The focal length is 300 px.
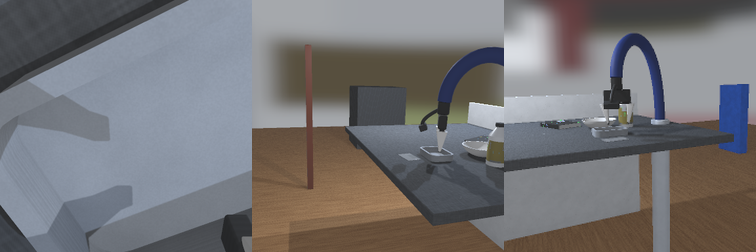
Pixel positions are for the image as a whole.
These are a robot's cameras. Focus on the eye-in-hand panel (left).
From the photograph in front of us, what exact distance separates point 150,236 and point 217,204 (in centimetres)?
3.2

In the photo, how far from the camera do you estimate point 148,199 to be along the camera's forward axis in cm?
12.4

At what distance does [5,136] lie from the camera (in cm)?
10.1

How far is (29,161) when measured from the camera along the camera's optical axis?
114 millimetres

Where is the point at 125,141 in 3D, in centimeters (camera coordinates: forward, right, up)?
(11.4, 0.0, -0.6)

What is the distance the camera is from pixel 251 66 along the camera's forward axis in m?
0.10

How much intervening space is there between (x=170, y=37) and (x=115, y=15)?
2.9cm

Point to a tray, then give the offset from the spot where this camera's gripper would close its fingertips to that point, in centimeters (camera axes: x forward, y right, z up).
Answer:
(153, 133), offset (2.7, 1.9, 2.6)

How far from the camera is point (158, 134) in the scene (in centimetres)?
11.3

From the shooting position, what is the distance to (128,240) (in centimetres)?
13.3

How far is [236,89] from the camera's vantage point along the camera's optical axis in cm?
10.5

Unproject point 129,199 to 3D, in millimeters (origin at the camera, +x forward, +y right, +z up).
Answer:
(124, 1, -30)

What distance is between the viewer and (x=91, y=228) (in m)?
0.13

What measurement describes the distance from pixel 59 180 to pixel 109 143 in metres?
0.03

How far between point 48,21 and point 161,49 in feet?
0.13
